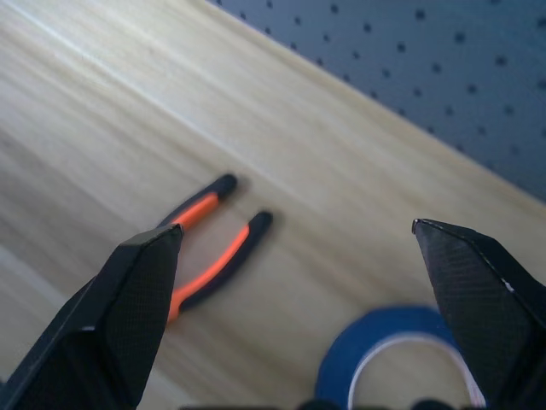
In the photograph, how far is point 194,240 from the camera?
8.59 inches

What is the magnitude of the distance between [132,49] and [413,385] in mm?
305

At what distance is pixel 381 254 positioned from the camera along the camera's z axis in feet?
0.737

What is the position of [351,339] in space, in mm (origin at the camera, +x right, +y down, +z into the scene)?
(51, 82, 205)

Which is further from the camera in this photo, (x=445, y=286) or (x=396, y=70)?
(x=396, y=70)

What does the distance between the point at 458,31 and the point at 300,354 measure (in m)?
0.201

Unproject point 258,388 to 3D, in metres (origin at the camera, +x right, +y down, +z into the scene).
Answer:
(-0.006, 0.107, 0.197)

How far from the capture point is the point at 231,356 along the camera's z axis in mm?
200

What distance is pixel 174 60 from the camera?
259 mm

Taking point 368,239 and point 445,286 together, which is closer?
point 445,286

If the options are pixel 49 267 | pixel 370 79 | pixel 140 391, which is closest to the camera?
pixel 140 391

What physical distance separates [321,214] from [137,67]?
0.581 ft

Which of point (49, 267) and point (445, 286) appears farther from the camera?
point (49, 267)

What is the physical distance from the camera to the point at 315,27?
233 mm

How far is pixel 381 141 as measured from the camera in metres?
0.249

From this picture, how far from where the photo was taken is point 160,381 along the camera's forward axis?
195mm

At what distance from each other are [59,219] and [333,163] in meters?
0.188

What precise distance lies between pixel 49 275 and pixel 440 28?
0.271 m

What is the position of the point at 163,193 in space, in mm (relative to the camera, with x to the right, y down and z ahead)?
(-71, -8, 227)

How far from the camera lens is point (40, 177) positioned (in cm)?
22.5

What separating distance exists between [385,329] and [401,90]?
0.160 m

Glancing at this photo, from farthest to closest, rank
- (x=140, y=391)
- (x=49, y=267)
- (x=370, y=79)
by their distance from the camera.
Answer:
1. (x=370, y=79)
2. (x=49, y=267)
3. (x=140, y=391)

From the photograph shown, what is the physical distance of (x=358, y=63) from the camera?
9.31 inches
